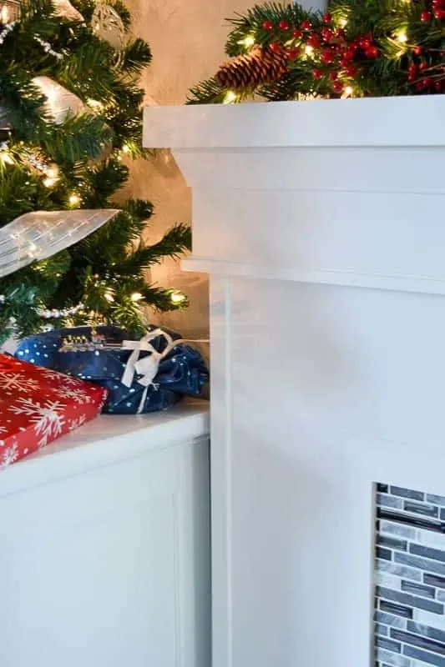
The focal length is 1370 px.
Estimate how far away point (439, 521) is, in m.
1.698
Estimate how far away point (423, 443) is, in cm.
167.3
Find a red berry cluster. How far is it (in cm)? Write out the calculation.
Location: (326, 48)
Edge pixels: (263, 27), (376, 57)
Apparent size = sqrt((376 - 263)^2 + (57 - 27)^2) = 117 px
True size ≈ 14.4 cm
Distance from the camera = focal length * true size / apparent size = 1370 * 14.4 / 117 = 168.6 cm
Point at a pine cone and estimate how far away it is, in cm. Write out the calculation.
Location: (252, 69)
Edge pixels: (215, 79), (286, 60)
Apparent size = sqrt((286 - 215)^2 + (79 - 60)^2) = 73 px
True size ≈ 9.4 cm
Distance from the camera = focal length * true size / apparent size = 1370 * 9.4 / 73 = 176.4 cm
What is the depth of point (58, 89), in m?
1.816
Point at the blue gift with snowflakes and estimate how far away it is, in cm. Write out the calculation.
Location: (122, 364)
Edge pixels: (20, 344), (205, 381)
Apparent size = sqrt((205 - 20)^2 + (381 - 344)^2) = 189 px
True size ≈ 26.5 cm
Distance from the camera = focal length * true size / apparent size = 1370 * 26.5 / 189 = 192.1 cm
